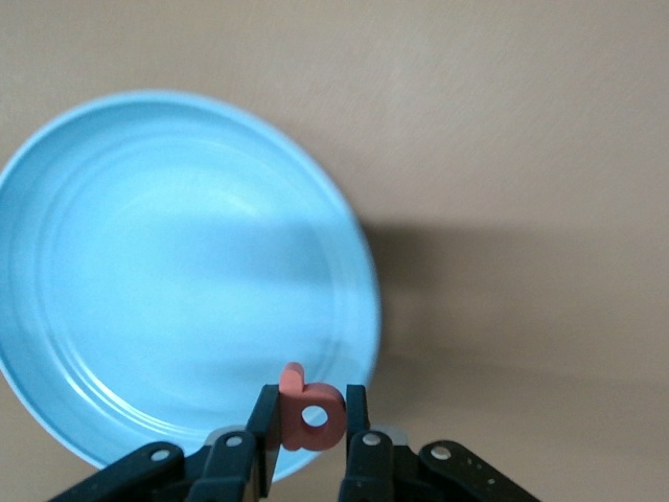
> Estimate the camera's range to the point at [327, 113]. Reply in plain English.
Roughly 18.6 cm from the viewpoint.
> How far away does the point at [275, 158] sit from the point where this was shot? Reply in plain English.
That's 17.8 cm.
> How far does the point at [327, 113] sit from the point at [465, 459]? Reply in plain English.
Around 14.8 cm, point to point.
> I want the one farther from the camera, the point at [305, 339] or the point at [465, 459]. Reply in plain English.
It would be the point at [305, 339].
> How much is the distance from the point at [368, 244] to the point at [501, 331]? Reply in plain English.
Just about 7.7 cm.
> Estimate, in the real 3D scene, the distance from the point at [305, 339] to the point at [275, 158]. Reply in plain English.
I get 8.8 cm.
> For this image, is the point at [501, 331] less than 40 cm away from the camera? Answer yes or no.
yes
